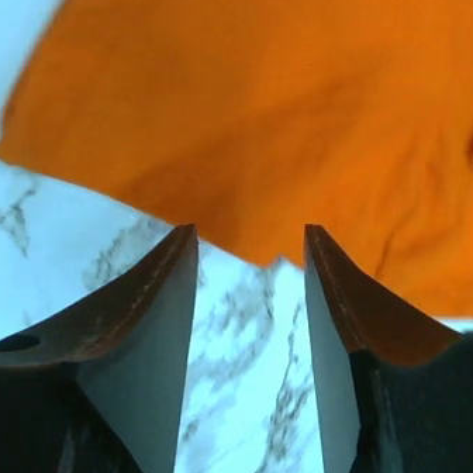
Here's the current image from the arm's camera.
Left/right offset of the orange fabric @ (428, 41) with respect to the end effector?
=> Something like 0.063 m to the right.
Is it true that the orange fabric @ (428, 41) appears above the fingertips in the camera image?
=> Yes.
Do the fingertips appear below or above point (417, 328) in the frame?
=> In the frame, the fingertips are above point (417, 328).
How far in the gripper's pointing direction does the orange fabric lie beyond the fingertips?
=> About 0.080 m.
